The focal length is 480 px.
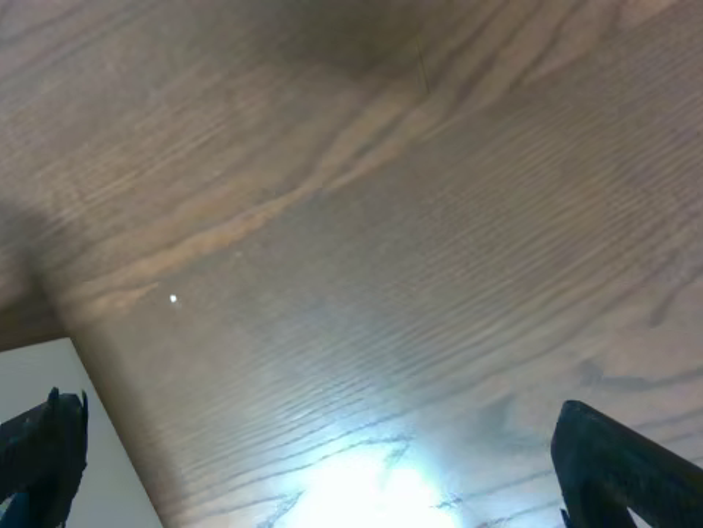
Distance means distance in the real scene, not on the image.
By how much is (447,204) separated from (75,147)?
0.936ft

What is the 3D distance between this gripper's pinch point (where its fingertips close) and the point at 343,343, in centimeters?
24.2

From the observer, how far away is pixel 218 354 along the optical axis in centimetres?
34.4

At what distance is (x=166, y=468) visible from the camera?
1.139ft

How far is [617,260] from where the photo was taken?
321 millimetres

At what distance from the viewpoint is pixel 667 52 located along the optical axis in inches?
12.56

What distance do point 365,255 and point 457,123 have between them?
0.110 m

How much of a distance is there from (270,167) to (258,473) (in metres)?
0.221

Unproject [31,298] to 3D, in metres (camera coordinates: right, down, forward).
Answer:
(-0.253, 0.027, 0.356)

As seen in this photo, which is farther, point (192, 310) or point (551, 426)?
point (192, 310)

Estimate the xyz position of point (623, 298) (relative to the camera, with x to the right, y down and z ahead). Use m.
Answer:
(0.176, 0.022, 0.321)

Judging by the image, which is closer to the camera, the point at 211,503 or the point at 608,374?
the point at 608,374

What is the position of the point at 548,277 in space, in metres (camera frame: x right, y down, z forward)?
(0.130, 0.009, 0.325)

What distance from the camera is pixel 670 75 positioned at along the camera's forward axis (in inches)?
12.55

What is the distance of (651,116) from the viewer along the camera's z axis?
32.0 cm

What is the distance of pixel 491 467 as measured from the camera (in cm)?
32.8

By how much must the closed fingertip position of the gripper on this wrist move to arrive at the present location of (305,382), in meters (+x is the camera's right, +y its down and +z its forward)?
(-0.026, 0.050, 0.244)

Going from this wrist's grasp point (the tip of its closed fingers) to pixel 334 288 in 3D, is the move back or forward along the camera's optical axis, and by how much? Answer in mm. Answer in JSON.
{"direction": "forward", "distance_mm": 242}

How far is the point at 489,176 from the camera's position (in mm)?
328

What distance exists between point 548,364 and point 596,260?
7.5cm

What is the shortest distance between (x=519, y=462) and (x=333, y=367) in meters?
0.139

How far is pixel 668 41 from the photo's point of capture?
0.319 meters

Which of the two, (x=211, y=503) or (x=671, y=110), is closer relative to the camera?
(x=671, y=110)

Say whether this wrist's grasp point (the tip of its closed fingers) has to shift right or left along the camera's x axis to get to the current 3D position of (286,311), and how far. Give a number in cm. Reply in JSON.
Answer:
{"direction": "left", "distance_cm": 4.0}

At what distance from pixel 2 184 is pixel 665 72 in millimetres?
487
